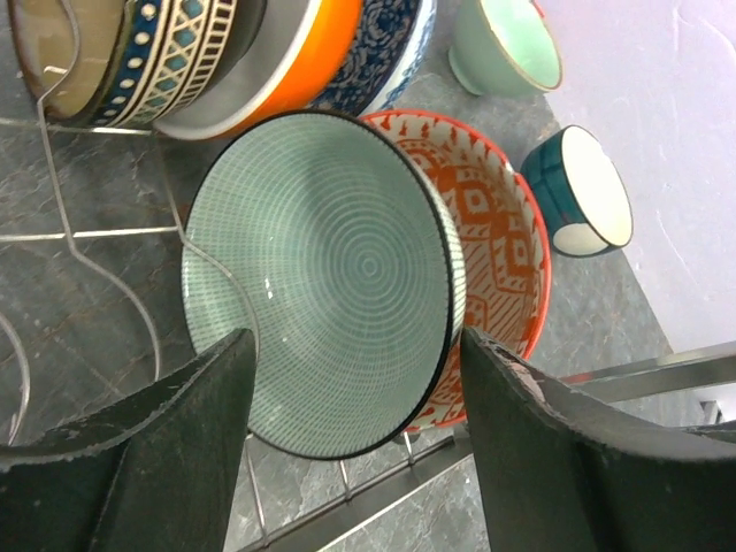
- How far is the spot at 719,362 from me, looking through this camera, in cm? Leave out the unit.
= 16.9
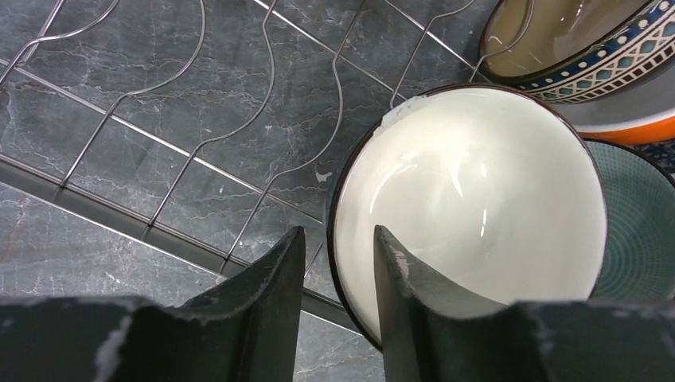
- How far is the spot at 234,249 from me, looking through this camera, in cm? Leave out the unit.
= 21.3
